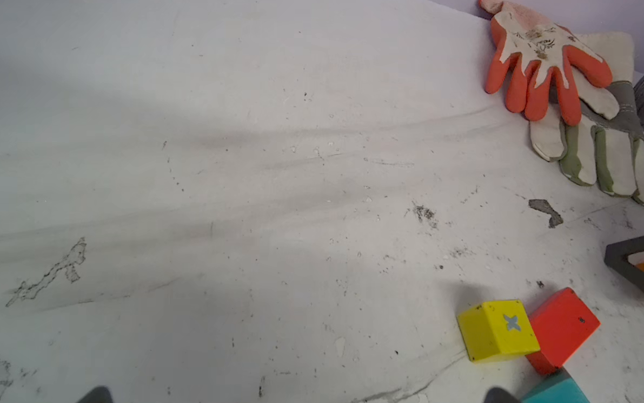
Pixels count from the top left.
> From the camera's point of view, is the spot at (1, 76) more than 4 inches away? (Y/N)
Y
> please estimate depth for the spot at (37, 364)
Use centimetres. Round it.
18 centimetres
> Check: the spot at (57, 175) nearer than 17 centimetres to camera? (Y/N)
N
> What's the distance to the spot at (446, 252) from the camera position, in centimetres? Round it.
28 centimetres
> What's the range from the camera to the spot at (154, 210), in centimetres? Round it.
23 centimetres
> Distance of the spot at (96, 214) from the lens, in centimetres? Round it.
22 centimetres
